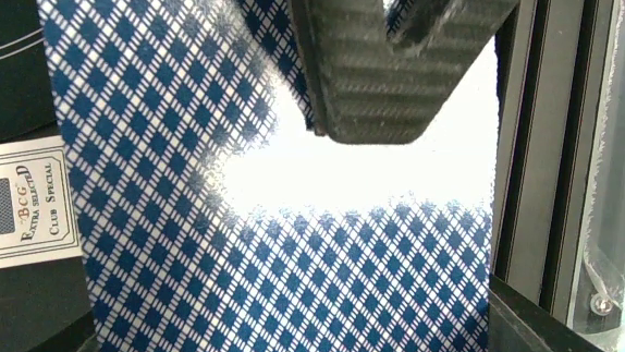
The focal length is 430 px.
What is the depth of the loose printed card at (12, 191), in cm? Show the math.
Physical size ≈ 6.3 cm
Edge pixels: (5, 144), (23, 263)
Apparent size = √((23 − 5)² + (263 − 144)²) = 120 px
Distance = focal length × physical size / apparent size = 430 × 6.3 / 120 = 22.6 cm
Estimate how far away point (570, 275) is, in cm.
24.7
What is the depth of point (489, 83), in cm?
6.7
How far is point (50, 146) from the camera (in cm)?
22.3
